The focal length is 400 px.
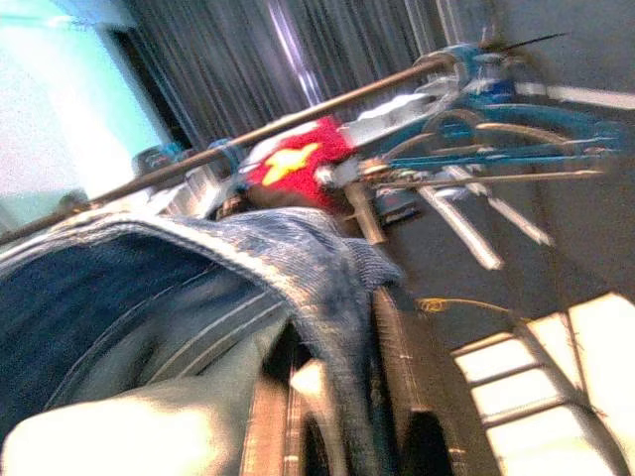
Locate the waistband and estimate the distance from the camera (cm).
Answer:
(299, 249), 8.6 cm

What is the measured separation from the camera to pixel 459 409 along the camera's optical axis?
65 millimetres

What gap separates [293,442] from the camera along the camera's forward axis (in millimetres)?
62

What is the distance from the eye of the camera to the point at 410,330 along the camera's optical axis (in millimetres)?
77

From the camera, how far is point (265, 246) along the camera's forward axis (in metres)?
0.086

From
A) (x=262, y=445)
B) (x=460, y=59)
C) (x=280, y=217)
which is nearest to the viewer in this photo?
(x=262, y=445)

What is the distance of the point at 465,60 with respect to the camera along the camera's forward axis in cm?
52.6

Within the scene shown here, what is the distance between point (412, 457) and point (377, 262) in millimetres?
47

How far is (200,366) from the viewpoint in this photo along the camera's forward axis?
12.9 cm

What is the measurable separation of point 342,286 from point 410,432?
3.0 centimetres

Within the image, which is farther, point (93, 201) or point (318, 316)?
point (93, 201)

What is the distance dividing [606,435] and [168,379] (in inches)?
40.18

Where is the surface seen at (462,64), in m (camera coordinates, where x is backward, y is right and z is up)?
(-0.530, 0.192, 0.221)

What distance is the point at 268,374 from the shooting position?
0.070 metres

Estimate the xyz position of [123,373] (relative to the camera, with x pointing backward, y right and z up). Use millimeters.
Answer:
(-130, -63, -46)

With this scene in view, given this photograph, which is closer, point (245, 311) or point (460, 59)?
point (245, 311)

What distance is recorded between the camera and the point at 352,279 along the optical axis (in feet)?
0.284
